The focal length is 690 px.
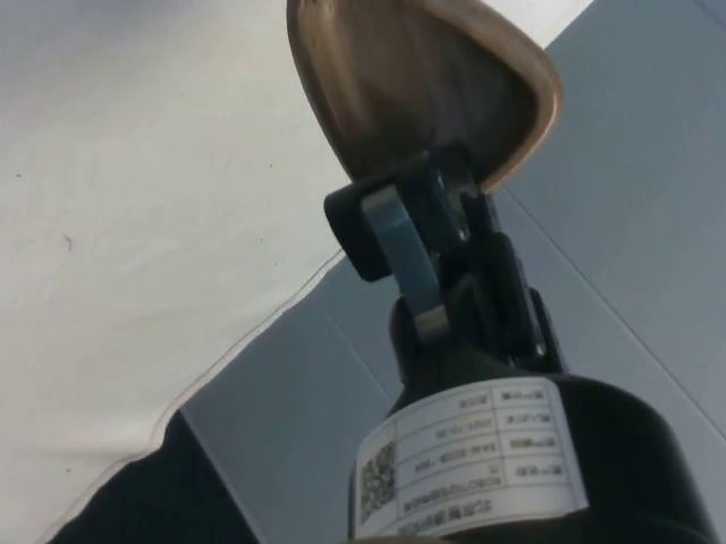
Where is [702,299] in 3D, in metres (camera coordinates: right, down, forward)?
(0.541, 0.025, 1.117)

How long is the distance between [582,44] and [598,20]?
0.141 feet

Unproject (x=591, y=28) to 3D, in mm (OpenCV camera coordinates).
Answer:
(376, -425, 1157)

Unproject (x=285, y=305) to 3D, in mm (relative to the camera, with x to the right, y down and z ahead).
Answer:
(-71, 19, 612)

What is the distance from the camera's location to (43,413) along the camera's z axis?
1.635ft

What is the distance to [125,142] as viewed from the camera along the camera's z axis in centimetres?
31.9

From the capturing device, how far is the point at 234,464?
1.473m

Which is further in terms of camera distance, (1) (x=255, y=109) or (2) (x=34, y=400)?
(2) (x=34, y=400)

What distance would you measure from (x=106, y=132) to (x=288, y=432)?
3.844 feet

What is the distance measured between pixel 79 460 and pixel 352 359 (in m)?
0.774

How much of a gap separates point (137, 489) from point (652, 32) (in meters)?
1.339

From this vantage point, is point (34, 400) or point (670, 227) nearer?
point (34, 400)

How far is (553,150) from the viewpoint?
1198 mm

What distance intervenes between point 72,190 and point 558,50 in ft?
3.423

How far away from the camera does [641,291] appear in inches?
45.42

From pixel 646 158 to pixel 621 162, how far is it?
0.126 feet

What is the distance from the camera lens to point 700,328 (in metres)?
1.120

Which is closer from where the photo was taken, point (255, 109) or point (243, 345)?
point (255, 109)

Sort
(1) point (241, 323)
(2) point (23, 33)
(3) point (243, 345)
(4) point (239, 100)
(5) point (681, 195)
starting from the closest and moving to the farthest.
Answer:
(2) point (23, 33), (4) point (239, 100), (1) point (241, 323), (3) point (243, 345), (5) point (681, 195)

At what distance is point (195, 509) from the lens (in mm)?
1503

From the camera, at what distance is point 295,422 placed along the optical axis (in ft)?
4.621

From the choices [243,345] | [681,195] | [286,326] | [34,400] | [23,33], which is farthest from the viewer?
[286,326]

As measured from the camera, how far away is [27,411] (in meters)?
0.482
